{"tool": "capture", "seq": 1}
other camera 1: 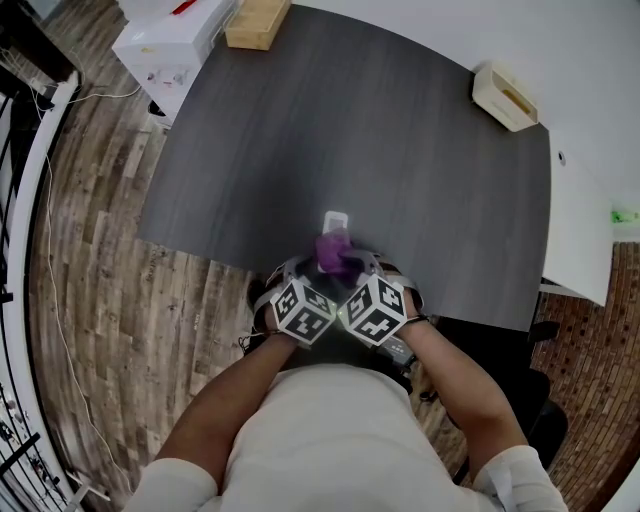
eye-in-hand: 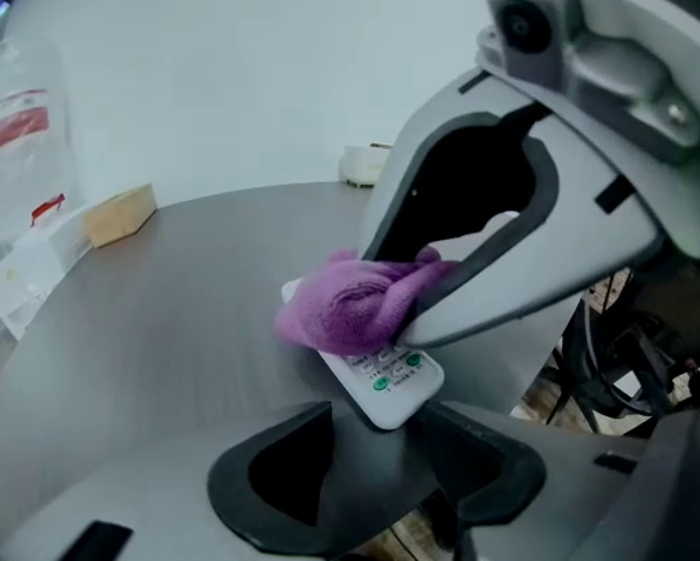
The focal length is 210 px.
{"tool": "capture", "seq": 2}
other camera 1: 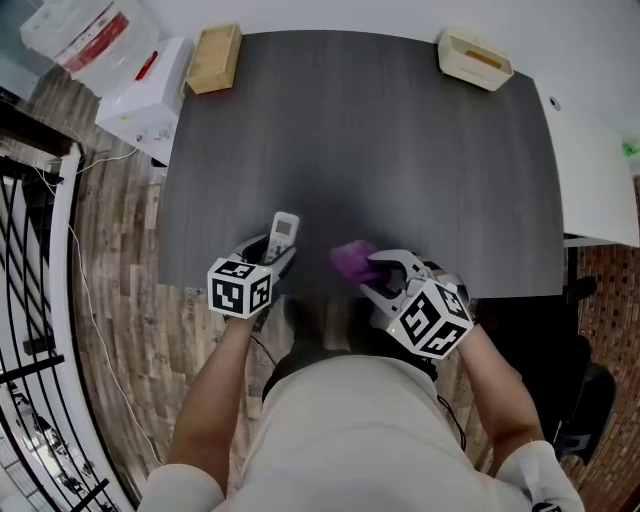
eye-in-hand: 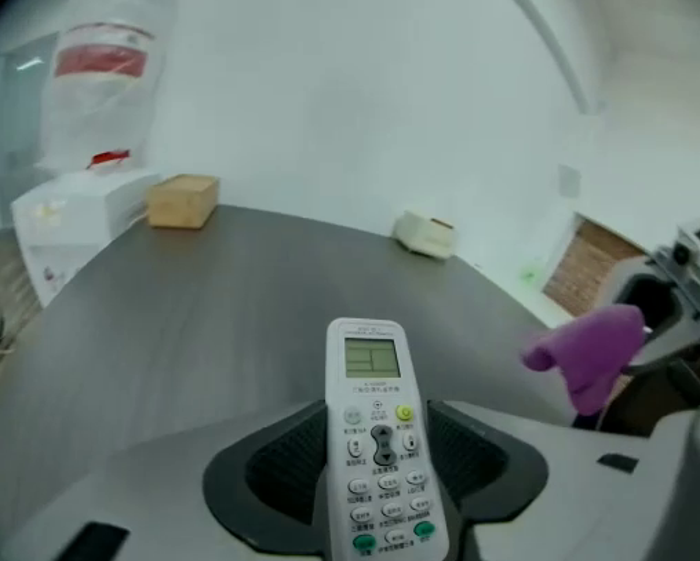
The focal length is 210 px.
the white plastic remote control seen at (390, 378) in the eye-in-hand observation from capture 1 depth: 9.6 cm.
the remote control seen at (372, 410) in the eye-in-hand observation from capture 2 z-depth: 9.6 cm.
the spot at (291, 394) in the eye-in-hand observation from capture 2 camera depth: 16.2 cm.
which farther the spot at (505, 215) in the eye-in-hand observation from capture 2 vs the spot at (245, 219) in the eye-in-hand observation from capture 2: The spot at (505, 215) in the eye-in-hand observation from capture 2.
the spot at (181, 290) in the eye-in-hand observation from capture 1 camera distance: 19.0 cm.
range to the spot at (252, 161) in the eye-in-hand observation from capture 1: 60.2 cm.
